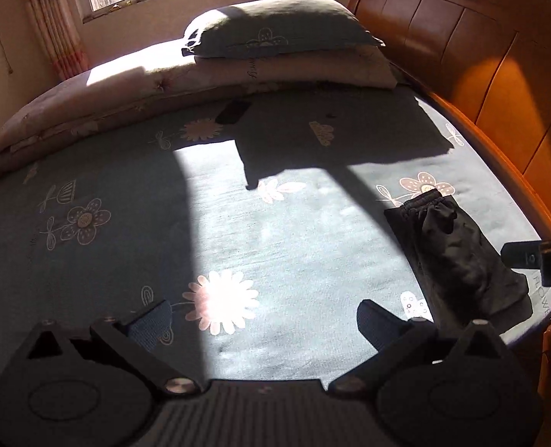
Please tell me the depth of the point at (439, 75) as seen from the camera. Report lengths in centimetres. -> 88.0 cm
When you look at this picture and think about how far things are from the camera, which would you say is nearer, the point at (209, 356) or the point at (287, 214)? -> the point at (209, 356)
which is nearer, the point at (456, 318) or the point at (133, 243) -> the point at (456, 318)
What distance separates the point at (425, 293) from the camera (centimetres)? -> 49.6 cm
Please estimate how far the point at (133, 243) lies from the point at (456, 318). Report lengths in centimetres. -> 72.2 cm
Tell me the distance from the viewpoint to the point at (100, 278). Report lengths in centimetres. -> 57.5 cm
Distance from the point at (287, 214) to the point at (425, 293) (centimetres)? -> 35.0 cm
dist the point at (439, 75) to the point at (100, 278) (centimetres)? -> 130.9 cm
